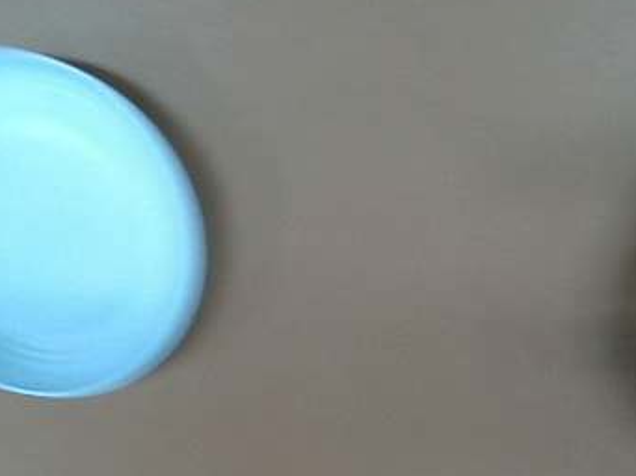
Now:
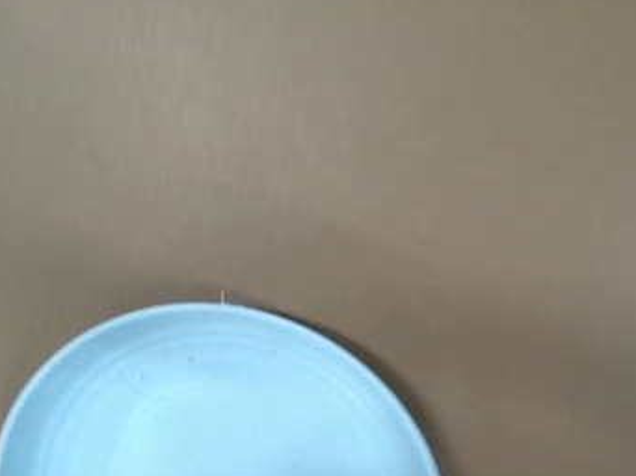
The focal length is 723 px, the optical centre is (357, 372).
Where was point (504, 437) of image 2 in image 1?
[194, 89]
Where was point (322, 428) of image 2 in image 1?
[63, 133]
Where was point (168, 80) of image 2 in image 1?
out of view
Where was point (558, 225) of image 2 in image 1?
out of view
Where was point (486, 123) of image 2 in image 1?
out of view
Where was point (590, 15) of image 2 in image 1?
out of view
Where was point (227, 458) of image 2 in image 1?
[15, 185]
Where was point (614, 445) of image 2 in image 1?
[273, 61]
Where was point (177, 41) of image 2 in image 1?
out of view
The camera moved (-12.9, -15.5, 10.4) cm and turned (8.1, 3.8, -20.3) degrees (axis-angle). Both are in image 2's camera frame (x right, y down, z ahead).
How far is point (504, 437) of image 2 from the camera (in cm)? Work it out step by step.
Match in image 1: (194, 89)
Lens distortion: small
Corrected for the turn = (194, 89) rotated by (-8.1, -3.8, 20.3) degrees = (241, 152)
Parallax in y = 152 - 437 = -285 px
Pixels from centre = 152 - 372 = -220 px
Depth = (focal length * move down - pixels from centre * move ahead) / parallax = (723 * (-15.5) - (-220) * 10.4) / (-285) = (-11206.5 - (-2288)) / (-285) = -8918.5 / (-285) = 31.3 cm
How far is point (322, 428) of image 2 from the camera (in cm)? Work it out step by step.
Match in image 1: (63, 133)
Lens distortion: small
Corrected for the turn = (63, 133) rotated by (-8.1, -3.8, 20.3) degrees = (104, 143)
Parallax in y = 143 - 428 = -285 px
Pixels from centre = 143 - 372 = -229 px
Depth = (focal length * move down - pixels from centre * move ahead) / parallax = (723 * (-15.5) - (-229) * 10.4) / (-285) = (-11206.5 - (-2381.6)) / (-285) = -8824.9 / (-285) = 31.0 cm
